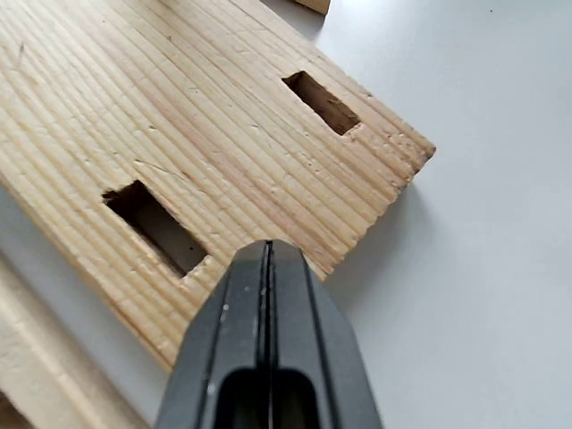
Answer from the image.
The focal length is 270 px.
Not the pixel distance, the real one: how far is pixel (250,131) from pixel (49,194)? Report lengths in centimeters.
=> Approximately 8.2 cm.
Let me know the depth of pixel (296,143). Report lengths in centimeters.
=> Approximately 11.8 cm.
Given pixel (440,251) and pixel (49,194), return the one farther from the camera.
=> Pixel (440,251).
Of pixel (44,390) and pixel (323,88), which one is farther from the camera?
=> Pixel (323,88).
